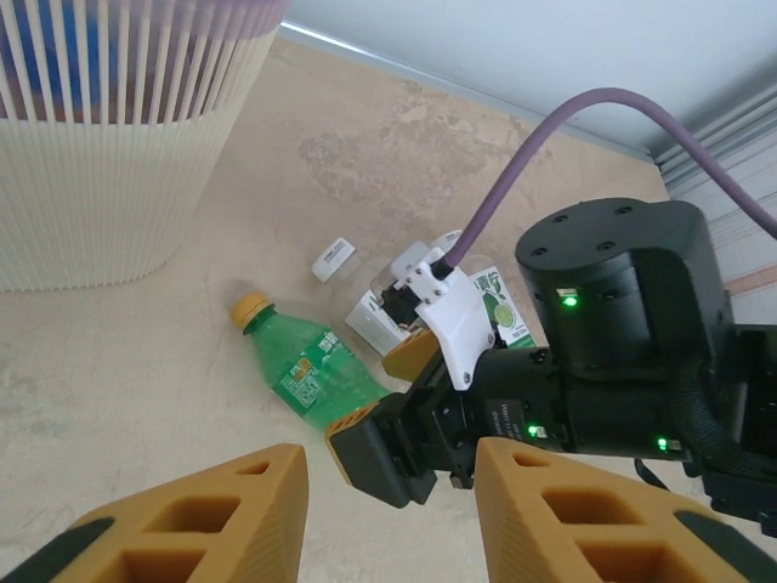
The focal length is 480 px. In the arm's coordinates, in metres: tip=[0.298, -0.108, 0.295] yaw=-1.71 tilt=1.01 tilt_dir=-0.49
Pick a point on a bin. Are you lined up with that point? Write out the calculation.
Bin: pixel (109, 134)
Going straight down, the gripper lands at: (184, 503)
Error right in the image ~ -0.079 m
Error up in the image ~ 0.131 m
Image right, in the arm's axes = (cos(yaw), sin(yaw)) = (cos(-1.71), sin(-1.71)) = (-0.139, -0.990)
Image up, in the arm's axes = (-sin(yaw), cos(yaw)) = (0.990, -0.139)
Move = error right * image right + error up * image up = -0.079 * (-0.139, -0.990) + 0.131 * (0.990, -0.139) = (0.141, 0.060) m
New position = tip + move = (0.298, -0.108) + (0.141, 0.060) = (0.439, -0.048) m
Distance to move = sqrt(0.141**2 + 0.060**2) = 0.153 m
Lined up (within 0.02 m)? 0.153 >= 0.02, so no
